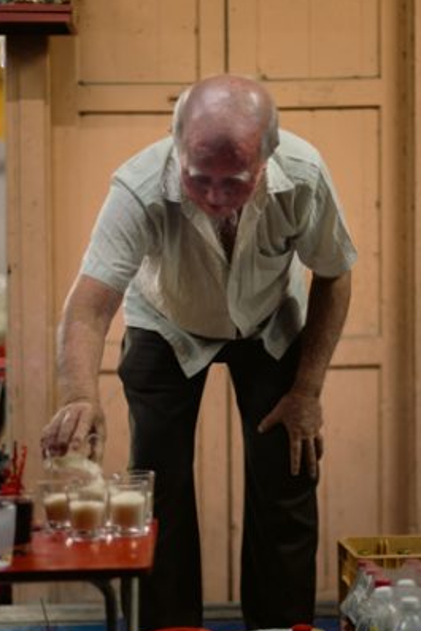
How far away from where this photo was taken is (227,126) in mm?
2867

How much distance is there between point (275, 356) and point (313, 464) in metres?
0.30

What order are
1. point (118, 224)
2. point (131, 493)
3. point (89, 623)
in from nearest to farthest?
point (131, 493)
point (118, 224)
point (89, 623)

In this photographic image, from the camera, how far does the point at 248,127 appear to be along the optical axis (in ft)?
9.49

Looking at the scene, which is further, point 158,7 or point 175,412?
point 158,7

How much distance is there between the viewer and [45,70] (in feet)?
14.6

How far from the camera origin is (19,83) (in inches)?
176

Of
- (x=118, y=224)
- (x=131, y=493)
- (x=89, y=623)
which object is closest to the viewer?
(x=131, y=493)

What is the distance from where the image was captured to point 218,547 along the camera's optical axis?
4552 millimetres

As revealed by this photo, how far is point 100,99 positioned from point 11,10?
442mm

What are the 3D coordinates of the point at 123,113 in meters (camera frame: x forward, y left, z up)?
(4.54, 0.30, 0.70)

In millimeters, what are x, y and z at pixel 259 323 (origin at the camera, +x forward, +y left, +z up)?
(3413, -129, -21)

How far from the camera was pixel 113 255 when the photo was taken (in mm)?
3115

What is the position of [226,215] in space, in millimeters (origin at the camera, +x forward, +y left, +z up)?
(3020, -37, 231)

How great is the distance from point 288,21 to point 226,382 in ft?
4.17

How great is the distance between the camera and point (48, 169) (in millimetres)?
4496

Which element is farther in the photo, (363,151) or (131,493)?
(363,151)

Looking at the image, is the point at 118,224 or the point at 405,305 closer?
the point at 118,224

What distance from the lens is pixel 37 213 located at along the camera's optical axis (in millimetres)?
4474

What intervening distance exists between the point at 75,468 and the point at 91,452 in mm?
140

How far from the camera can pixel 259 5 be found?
4.54m

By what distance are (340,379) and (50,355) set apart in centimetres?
101

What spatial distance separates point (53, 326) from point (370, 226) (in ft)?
3.81
